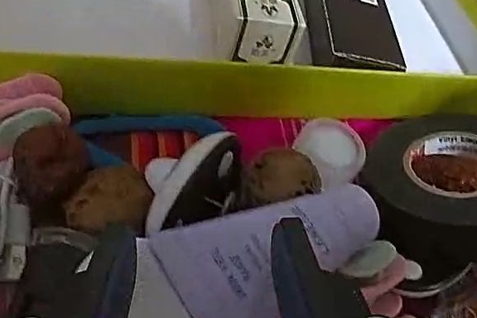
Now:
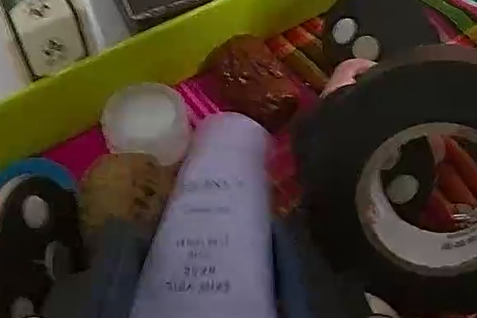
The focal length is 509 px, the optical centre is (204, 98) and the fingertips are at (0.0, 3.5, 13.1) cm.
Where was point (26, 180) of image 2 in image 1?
[229, 137]
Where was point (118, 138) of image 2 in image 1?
[308, 148]
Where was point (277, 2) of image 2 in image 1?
[436, 97]
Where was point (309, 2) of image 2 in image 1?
[455, 108]
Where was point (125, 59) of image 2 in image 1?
[311, 81]
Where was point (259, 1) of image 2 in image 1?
[428, 90]
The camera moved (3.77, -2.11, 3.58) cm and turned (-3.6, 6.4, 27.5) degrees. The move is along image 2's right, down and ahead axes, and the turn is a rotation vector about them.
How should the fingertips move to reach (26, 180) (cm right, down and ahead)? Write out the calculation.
Same point in image 1: (229, 137)
Lens distortion: significant, but it mostly cancels in the depth
Corrected for the turn = (229, 137) rotated by (3.6, -6.4, -27.5) degrees = (182, 104)
Shift in x = 182 − 26 = 156 px
Pixels from centre = 182 − 204 = -22 px
Depth = (focal length × move right − pixels from centre × move ahead) / shift = (509 × 3.77 − (-22) × 3.58) / 156 = (1918.93 − (-78.76)) / 156 = 1997.69 / 156 = 12.8 cm
Right of the camera ≈ -4.7 cm
Down from the camera ≈ 2.2 cm
Offset = (right, down, depth) − fingertips = (-4.7, 2.2, 12.8) − (0.0, 3.5, 13.1) = (-4.7, -1.3, -0.3) cm
If I closed now, would that point be between the fingertips? maybe
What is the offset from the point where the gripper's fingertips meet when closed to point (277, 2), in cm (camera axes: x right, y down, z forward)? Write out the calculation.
Same point in image 1: (436, 97)
Lens distortion: too large to triangulate
Estimated depth ≈ 18.7 cm
Right of the camera = (x − centre x) × depth / focal length = (277 − 204) × 18.7 / 509 = 2.7 cm
Down from the camera = (y − centre y) × depth / focal length = (2 − 98) × 18.7 / 509 = -3.5 cm
Offset = (right, down, depth) − fingertips = (2.7, -3.5, 18.7) − (0.0, 3.5, 13.1) = (2.7, -7.0, 5.6) cm
If I closed now, would that point be between the fingertips? no
